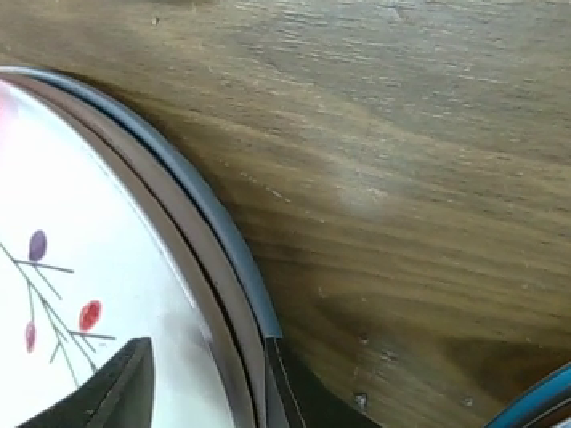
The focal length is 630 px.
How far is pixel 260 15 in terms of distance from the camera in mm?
165

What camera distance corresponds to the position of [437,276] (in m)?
0.16

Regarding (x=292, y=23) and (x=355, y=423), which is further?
(x=292, y=23)

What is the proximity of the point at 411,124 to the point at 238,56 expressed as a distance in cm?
5.0

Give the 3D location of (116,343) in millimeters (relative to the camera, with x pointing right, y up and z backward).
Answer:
(-47, -36, -169)

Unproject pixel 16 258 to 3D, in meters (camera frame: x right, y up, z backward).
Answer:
(-0.083, -0.014, -0.187)

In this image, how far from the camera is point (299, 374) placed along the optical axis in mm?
114

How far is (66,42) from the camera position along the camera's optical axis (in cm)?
19.9

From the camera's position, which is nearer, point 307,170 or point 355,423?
point 355,423

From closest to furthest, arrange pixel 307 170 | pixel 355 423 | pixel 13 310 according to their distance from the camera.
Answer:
1. pixel 355 423
2. pixel 307 170
3. pixel 13 310

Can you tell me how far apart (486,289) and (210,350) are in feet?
0.22

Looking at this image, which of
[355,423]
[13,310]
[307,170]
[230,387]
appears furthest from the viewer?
[13,310]

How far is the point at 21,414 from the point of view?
0.675 feet

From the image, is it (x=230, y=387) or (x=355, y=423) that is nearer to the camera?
(x=355, y=423)

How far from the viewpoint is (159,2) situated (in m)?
0.18

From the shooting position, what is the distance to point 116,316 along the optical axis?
0.17 m

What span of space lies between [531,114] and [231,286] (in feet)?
0.25

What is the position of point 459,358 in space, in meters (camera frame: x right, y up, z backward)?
(0.043, -0.036, -0.159)

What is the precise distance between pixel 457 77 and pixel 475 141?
0.048 ft

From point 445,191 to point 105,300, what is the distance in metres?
0.09

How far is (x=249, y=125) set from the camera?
174 millimetres

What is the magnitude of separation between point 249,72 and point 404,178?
50 mm

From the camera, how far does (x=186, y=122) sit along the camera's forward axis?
0.18 metres
